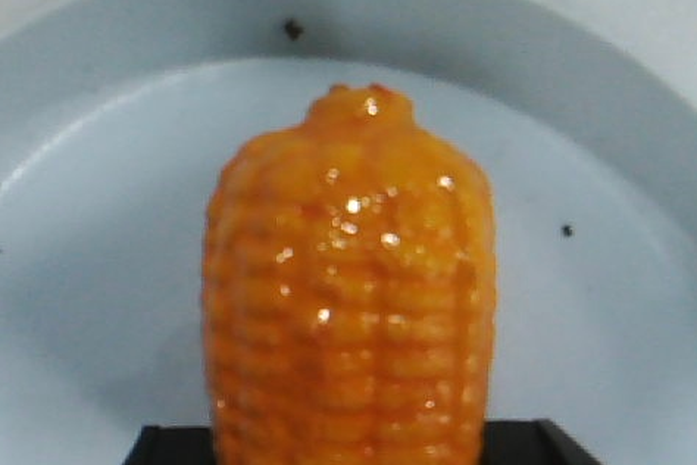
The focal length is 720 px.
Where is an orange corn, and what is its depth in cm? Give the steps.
Position in the image: (349, 256)
Edge pixels: (206, 369), (488, 369)
Size in the image = 488 - 206 = 282 px
Actual size ≈ 3.7 cm
Depth = focal length × actual size / size in the image = 720 × 3.7 / 282 = 9.4 cm
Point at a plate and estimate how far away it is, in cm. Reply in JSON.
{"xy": [38, 196], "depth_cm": 13.3}
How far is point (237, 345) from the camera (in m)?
0.091
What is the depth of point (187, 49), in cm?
12.1
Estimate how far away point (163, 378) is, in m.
0.136
